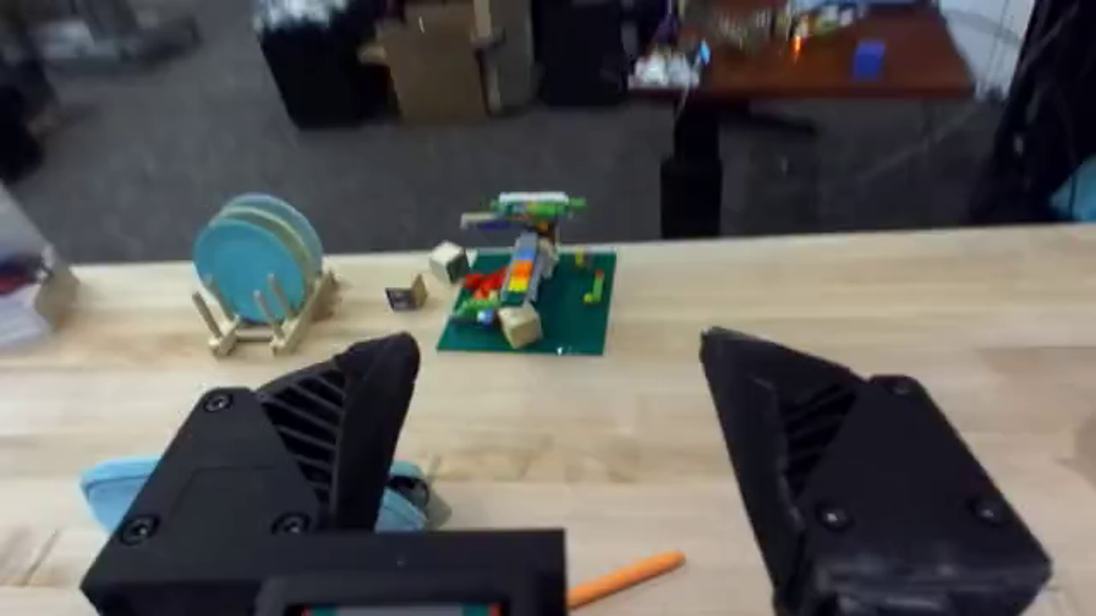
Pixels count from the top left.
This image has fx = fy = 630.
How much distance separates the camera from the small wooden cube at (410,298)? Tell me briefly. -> Maybe 0.645 m.
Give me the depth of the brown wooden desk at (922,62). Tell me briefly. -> Roughly 1.299 m.
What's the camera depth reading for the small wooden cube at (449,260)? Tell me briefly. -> Approximately 0.669 m.
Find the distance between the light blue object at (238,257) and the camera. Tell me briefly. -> Around 0.613 m.
